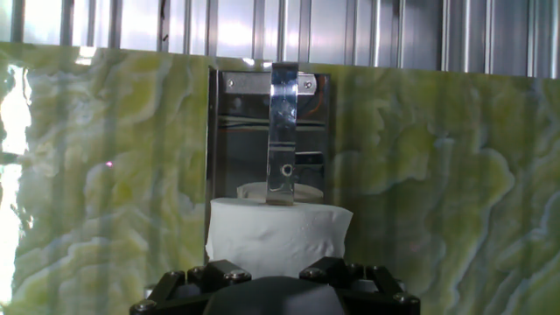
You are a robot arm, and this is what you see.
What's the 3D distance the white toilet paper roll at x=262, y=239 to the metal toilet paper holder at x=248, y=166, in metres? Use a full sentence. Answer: The straight-line distance between the white toilet paper roll at x=262, y=239 and the metal toilet paper holder at x=248, y=166 is 0.130 m.
